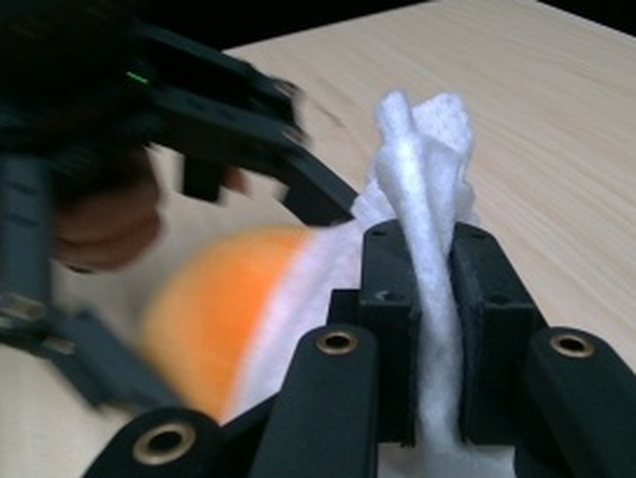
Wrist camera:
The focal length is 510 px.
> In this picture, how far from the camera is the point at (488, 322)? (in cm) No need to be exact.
7
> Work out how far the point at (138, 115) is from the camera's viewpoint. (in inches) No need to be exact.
7
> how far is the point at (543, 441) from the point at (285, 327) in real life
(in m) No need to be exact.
0.06
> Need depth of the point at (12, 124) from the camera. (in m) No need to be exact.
0.14
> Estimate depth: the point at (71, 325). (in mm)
133
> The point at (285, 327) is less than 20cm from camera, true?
yep
